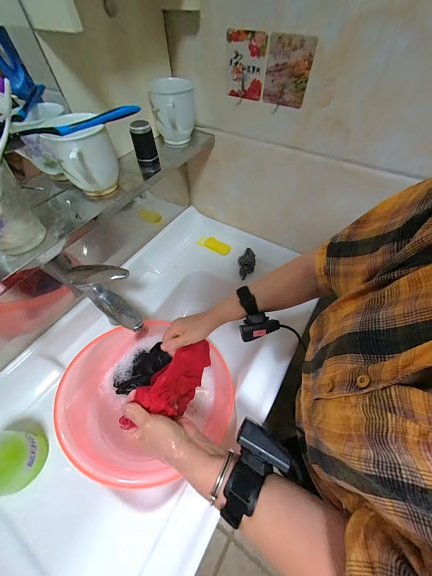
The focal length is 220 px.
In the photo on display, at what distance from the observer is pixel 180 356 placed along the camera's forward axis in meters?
0.389

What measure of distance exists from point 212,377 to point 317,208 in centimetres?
45.5

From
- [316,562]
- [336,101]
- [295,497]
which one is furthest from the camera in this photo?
[336,101]

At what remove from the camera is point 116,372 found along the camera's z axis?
501 mm

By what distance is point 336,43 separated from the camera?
0.304 meters

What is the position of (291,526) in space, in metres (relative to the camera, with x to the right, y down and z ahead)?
(0.078, 0.243, 0.222)

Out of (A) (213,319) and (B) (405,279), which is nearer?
(B) (405,279)

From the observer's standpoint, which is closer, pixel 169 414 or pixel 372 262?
pixel 372 262

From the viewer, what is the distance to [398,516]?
0.157 m

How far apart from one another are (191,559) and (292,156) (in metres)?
0.695

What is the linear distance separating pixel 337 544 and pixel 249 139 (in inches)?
24.84

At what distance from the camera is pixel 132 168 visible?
41.6cm

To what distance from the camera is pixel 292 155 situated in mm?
443

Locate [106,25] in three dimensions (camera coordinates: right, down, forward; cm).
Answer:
(-18.0, -43.0, 35.6)

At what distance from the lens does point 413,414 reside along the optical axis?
0.152 meters

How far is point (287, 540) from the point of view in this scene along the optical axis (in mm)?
217

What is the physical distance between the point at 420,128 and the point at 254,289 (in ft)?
1.168

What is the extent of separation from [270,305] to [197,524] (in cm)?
35.8

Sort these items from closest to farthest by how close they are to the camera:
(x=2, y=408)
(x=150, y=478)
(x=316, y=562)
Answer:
(x=316, y=562)
(x=150, y=478)
(x=2, y=408)

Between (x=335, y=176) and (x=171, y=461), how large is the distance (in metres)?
0.547

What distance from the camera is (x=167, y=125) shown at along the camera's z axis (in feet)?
1.421

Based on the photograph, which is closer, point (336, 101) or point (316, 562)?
point (316, 562)

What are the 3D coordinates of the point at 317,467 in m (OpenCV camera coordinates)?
(0.127, 0.224, 0.272)
